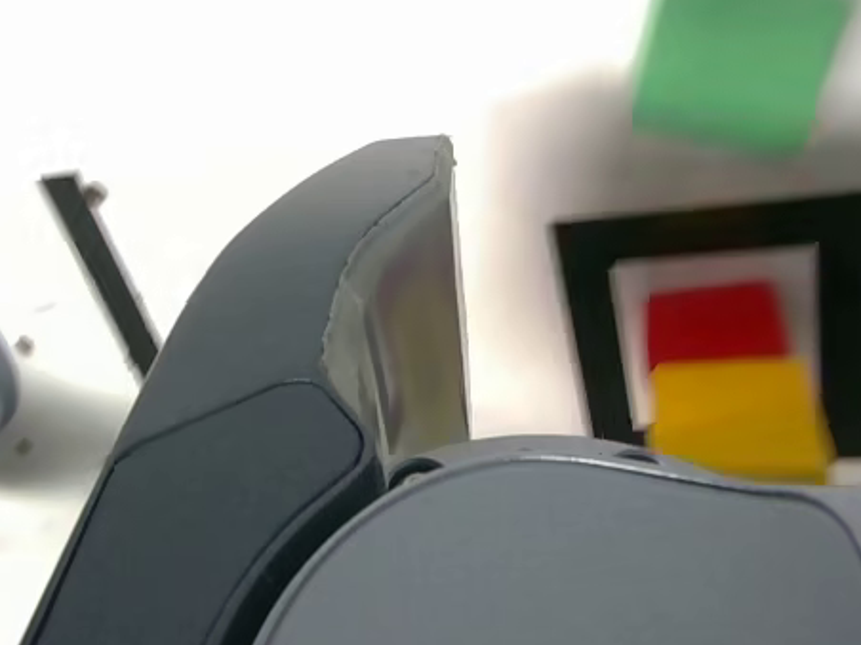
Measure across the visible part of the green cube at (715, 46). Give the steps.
True size: about 4.1 cm
Opposite edges: (644, 28), (825, 75)
Size in pixels = sqrt((825 - 644)^2 + (75 - 28)^2) = 187 px
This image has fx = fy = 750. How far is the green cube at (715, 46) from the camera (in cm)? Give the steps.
Depth = focal length * true size / size in pixels = 750 * 4.1 / 187 = 16.4 cm
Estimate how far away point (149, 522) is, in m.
0.06
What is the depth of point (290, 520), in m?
0.06
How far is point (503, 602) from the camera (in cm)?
5.2
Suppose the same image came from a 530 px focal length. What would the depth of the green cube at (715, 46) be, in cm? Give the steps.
Depth = focal length * true size / size in pixels = 530 * 4.1 / 187 = 11.6 cm
